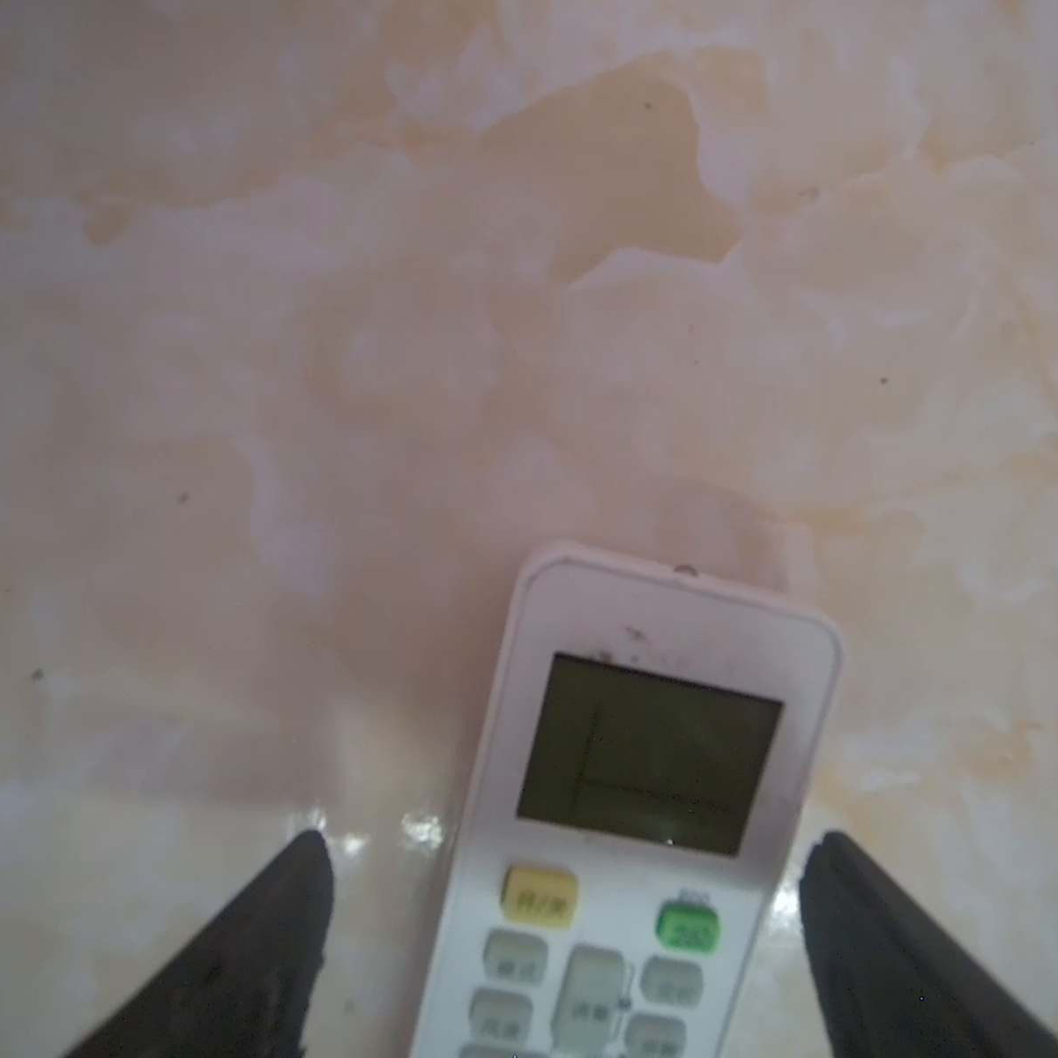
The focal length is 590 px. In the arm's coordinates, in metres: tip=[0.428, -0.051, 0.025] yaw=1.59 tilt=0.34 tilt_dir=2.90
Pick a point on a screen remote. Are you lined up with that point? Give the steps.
Screen remote: pixel (660, 733)
Going straight down, the gripper lands at: (561, 871)
Error right in the picture ≈ 0.016 m
Error up in the picture ≈ 0.022 m
Picture right, in the arm's axes = (cos(yaw), sin(yaw)) = (cos(1.59), sin(1.59)) = (-0.019, 1.000)
Picture up, in the arm's axes = (-sin(yaw), cos(yaw)) = (-1.000, -0.019)
Move = error right * picture right + error up * picture up = 0.016 * (-0.019, 1.000) + 0.022 * (-1.000, -0.019) = (-0.022, 0.016) m
Target = tip + move = (0.428, -0.051) + (-0.022, 0.016) = (0.406, -0.035) m
Distance to move = sqrt((-0.022)^2 + 0.016^2) = 0.027 m
Lined up (within 0.02 m)? 0.027 >= 0.02, so no
